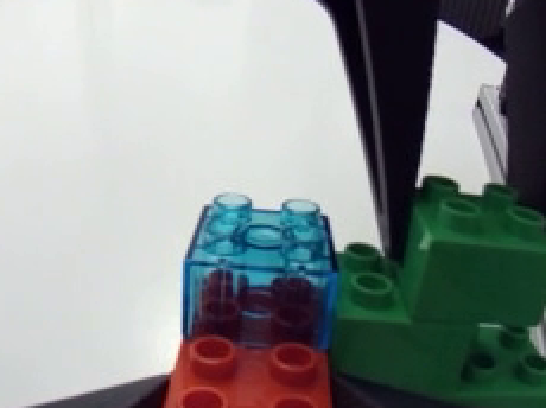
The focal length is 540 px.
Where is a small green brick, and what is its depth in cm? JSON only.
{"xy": [485, 257], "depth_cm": 10.0}
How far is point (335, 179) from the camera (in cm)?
41.3
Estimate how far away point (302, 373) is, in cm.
10.0
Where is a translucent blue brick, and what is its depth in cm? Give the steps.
Position in the image: (262, 285)
Edges: (183, 268), (335, 273)
Apparent span = √((335 − 183)² + (273 − 268)²) = 152 px
Physical span ≈ 3.1 cm
Distance = focal length × physical span / apparent span = 540 × 3.1 / 152 = 11.0 cm
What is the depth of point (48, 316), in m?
0.295
